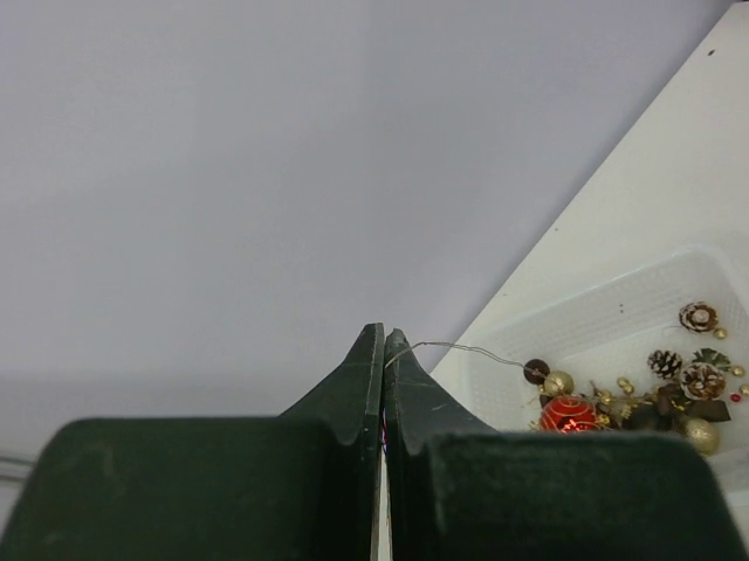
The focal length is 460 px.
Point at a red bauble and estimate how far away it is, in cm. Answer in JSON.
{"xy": [568, 414], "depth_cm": 54.6}
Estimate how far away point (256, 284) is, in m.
0.620
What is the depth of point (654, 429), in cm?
50.2
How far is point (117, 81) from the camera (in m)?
0.459
